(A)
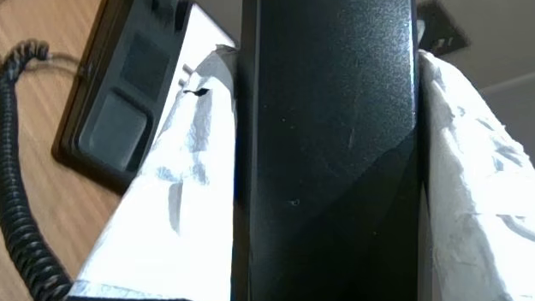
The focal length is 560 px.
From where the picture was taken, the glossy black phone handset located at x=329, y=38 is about 10.0 centimeters away.
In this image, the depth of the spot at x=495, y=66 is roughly 96.7 centimeters.
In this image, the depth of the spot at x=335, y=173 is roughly 9.7 centimeters.
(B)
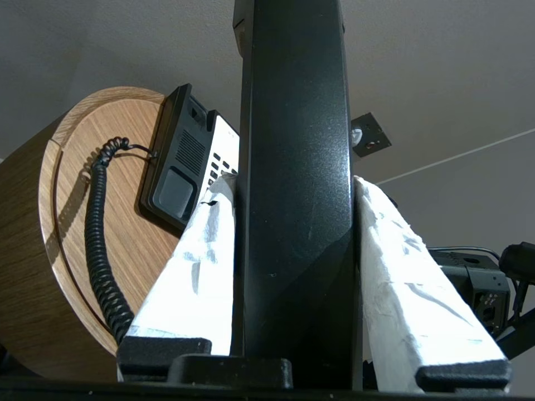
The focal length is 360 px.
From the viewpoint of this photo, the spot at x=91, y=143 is 41.9 centimeters away.
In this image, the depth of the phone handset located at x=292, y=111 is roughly 11.1 centimeters.
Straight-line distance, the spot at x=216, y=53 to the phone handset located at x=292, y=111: 53.0 centimeters.
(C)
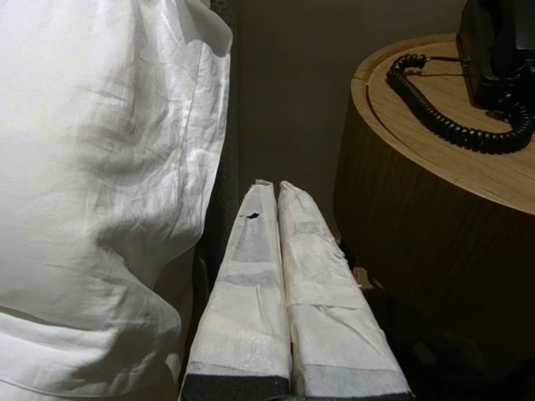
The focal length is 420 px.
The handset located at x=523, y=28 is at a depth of 43.7 centimeters.
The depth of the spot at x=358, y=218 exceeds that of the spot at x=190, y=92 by 6.3 centimeters.
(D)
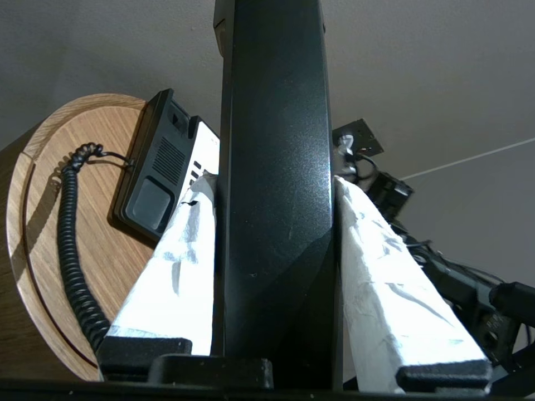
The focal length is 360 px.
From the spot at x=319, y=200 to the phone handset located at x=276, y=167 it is 1.5 centimeters.
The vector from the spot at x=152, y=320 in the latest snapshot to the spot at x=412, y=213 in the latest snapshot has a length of 102.8 centimeters.
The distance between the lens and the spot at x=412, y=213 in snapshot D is 100.8 centimeters.
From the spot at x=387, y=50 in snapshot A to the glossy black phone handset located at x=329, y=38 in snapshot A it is 1.1 centimeters.
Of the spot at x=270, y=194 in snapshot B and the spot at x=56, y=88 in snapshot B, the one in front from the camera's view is the spot at x=270, y=194 in snapshot B.
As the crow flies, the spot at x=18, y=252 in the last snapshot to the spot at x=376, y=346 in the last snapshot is 34.4 centimeters.
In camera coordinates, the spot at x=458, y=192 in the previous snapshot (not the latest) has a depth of 33.5 centimeters.
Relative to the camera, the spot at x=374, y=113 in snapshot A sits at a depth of 9.8 centimeters.
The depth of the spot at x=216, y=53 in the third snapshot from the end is 58.9 centimeters.
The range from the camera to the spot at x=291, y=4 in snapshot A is 10.1 centimeters.
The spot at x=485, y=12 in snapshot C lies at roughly 52.1 centimeters from the camera.
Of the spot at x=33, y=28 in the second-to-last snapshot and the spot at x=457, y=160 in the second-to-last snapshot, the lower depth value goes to the spot at x=33, y=28 in the second-to-last snapshot.
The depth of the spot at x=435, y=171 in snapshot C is 34.6 centimeters.
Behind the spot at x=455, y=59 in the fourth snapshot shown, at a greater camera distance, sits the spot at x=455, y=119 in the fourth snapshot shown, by 16.3 centimeters.
